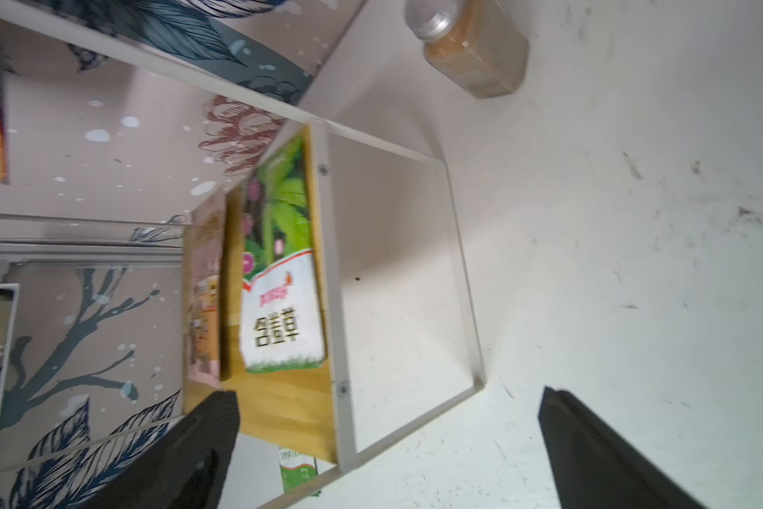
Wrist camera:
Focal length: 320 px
The camera depth at the spice jar seen at (476, 47) is 23 cm.
From the hand's current position, the spice jar seen at (476, 47) is to the right.
